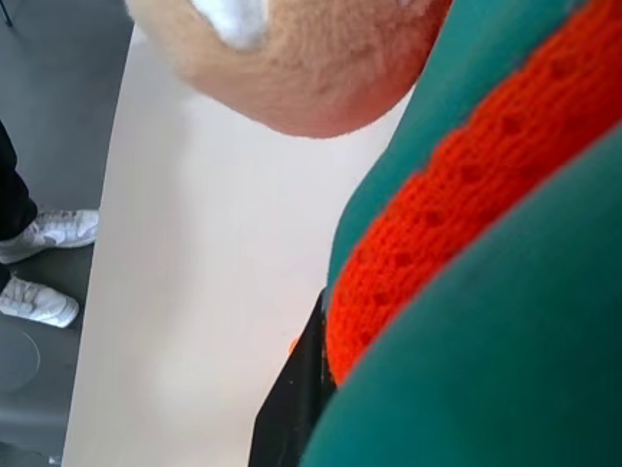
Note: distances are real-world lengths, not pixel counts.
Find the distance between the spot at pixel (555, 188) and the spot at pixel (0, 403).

47.8 centimetres

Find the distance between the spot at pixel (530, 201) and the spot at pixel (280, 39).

4.6 centimetres

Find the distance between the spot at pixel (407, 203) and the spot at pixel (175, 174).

31.0 centimetres

